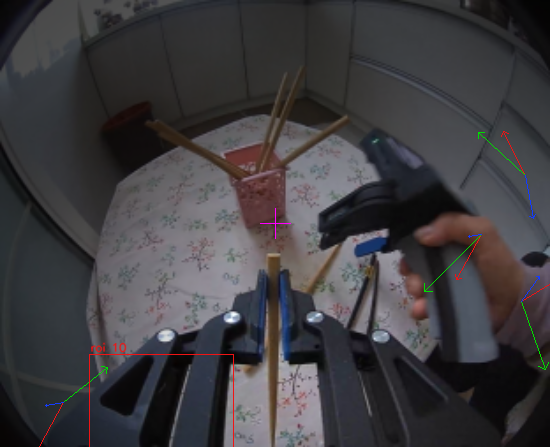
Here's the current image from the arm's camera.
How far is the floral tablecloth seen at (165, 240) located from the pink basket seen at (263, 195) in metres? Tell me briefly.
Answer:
Close to 0.184 m.
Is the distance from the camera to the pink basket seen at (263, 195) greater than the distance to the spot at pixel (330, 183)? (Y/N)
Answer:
N
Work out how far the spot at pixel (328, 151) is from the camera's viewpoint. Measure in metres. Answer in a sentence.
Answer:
The depth is 0.448 m.
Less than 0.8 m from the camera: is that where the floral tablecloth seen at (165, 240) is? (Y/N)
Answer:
Y
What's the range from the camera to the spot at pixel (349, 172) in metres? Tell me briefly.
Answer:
0.401 m from the camera.
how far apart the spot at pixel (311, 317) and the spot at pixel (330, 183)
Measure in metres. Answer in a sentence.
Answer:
My estimate is 0.340 m.
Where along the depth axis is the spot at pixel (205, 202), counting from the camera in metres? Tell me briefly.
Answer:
0.370 m.
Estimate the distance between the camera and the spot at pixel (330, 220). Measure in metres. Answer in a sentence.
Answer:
The depth is 0.190 m.
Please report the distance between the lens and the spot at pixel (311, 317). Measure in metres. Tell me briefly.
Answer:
0.076 m from the camera.
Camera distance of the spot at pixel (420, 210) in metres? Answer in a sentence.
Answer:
I'd say 0.119 m.
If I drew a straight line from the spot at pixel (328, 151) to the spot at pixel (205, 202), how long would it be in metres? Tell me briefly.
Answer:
Looks like 0.288 m.
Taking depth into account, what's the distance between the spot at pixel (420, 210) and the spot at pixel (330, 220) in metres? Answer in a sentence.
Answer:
I'd say 0.086 m.
